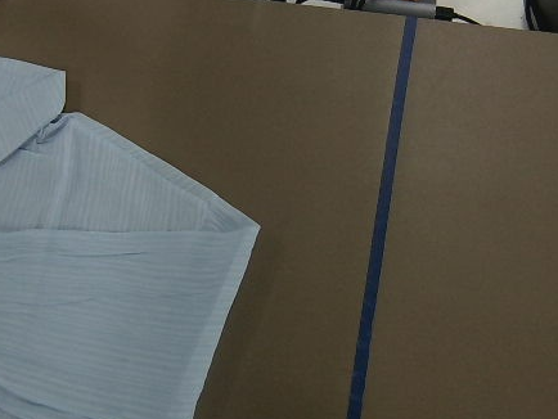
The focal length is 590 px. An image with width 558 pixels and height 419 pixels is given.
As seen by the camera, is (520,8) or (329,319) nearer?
(329,319)

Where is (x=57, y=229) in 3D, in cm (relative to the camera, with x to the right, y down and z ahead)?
(-18.1, 1.6, 48.7)

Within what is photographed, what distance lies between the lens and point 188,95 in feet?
1.68

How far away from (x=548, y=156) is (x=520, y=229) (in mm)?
67

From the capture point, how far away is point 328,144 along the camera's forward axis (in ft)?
1.62

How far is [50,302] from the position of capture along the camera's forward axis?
1.547ft

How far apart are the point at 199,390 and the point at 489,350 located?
0.21 metres

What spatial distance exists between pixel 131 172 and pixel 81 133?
0.06 metres

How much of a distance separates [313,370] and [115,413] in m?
0.15

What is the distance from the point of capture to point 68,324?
1.530 feet

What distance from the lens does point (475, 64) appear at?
19.76 inches

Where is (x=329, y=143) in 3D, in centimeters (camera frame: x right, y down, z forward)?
(4.2, -5.5, 49.3)

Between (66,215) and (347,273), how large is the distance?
234 mm

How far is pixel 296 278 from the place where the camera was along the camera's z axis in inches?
18.42

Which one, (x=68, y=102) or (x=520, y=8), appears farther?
(x=520, y=8)

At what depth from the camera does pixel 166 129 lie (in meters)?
0.51

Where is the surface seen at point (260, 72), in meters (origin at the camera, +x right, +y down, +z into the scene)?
(-0.016, -0.119, 0.513)

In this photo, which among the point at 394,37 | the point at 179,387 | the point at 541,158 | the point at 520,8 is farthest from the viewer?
the point at 520,8

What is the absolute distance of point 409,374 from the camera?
0.45 m

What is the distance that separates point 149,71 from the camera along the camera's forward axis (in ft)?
1.70

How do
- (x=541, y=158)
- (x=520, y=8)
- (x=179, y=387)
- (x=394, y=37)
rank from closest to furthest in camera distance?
(x=179, y=387) < (x=541, y=158) < (x=394, y=37) < (x=520, y=8)

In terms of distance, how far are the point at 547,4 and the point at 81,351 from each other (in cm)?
54.2

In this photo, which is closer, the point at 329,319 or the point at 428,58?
the point at 329,319
